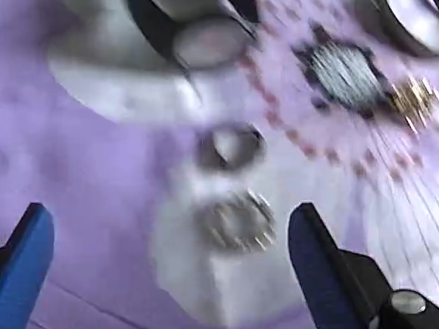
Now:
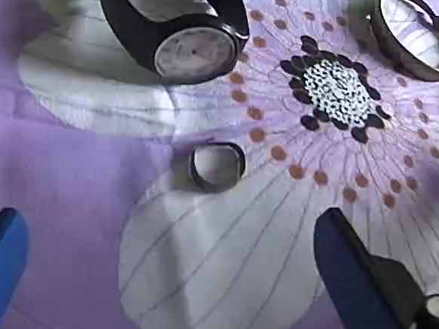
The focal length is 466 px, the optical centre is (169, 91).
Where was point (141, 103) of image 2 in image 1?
[164, 93]
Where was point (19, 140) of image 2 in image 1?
[56, 132]
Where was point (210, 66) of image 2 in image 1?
[227, 55]
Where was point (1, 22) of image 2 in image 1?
[28, 22]
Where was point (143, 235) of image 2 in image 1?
[171, 213]
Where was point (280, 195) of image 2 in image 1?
[295, 172]
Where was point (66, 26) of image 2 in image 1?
[91, 22]
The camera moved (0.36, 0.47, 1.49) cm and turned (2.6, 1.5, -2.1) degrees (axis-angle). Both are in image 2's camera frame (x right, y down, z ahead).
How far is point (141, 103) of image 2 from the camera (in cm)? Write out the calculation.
Match in image 1: (164, 93)
Lens distortion: small
Without the rotation = (164, 93) rotated by (-2.6, -1.5, 2.1) degrees = (151, 114)
Shift in y = 114 - 103 = 11 px
Pixels from centre = 114 - 91 = 23 px
Depth = (focal length * move down - pixels from centre * move ahead) / shift = (466 * 0.47 - 23 * 1.49) / 11 = (219.02 - 34.27) / 11 = 184.75 / 11 = 16.8 cm
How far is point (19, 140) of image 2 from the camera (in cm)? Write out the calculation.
Match in image 1: (56, 132)
Lens distortion: too large to triangulate
Depth ≈ 15.4 cm
